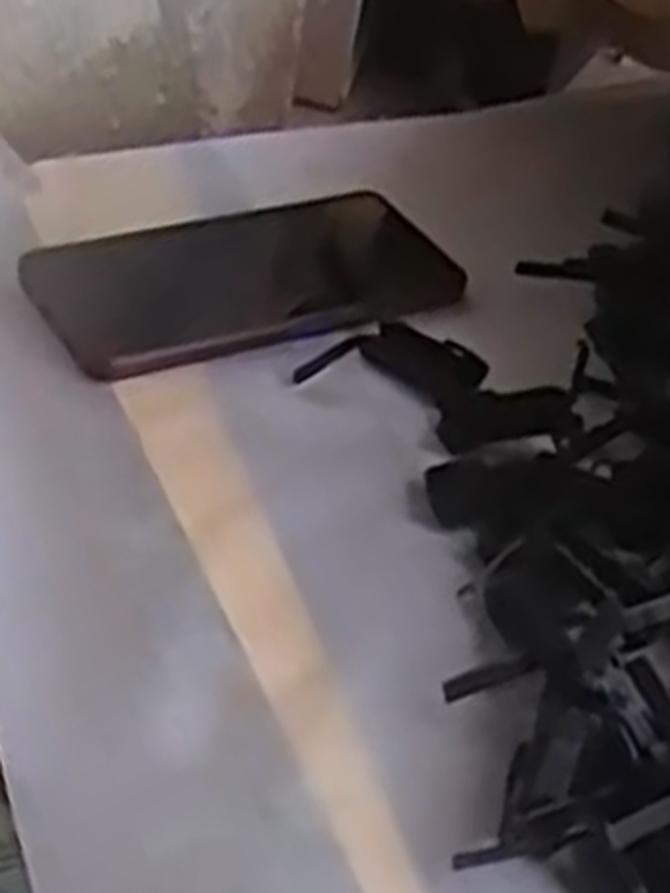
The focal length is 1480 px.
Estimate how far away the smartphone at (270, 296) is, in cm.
57.9
